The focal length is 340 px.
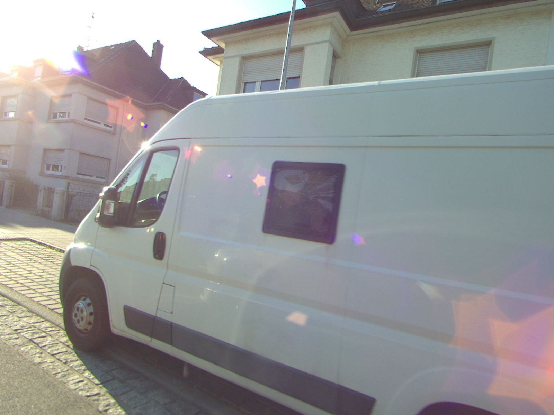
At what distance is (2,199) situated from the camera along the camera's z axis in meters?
16.5

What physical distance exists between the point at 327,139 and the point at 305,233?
1.97ft

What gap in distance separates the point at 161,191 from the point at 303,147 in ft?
4.17

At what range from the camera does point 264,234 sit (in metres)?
2.31

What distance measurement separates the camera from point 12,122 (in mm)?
21859

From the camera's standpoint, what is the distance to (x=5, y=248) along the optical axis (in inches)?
296

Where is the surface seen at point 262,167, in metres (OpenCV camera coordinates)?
(-0.10, -0.27, 2.41)

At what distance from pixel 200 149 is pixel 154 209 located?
2.09ft

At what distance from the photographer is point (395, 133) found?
6.45ft

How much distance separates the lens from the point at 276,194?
2303 millimetres

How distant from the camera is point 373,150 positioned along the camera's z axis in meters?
2.04

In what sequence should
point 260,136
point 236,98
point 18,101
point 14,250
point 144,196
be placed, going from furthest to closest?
1. point 18,101
2. point 14,250
3. point 144,196
4. point 236,98
5. point 260,136

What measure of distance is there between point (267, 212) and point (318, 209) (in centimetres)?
36

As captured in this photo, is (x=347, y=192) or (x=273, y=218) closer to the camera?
(x=347, y=192)

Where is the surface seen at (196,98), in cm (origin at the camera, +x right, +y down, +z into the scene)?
(-66, -87, 289)

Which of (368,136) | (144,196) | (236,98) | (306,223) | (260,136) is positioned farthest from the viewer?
(144,196)

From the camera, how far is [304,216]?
222 cm

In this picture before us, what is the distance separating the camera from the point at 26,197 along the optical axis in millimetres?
15120

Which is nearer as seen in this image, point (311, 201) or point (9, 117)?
point (311, 201)

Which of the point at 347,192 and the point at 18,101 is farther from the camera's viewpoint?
the point at 18,101

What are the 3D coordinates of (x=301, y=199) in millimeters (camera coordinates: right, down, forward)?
(161, -50, 2261)

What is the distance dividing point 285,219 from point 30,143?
82.2 ft

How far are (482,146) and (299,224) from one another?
1106 mm
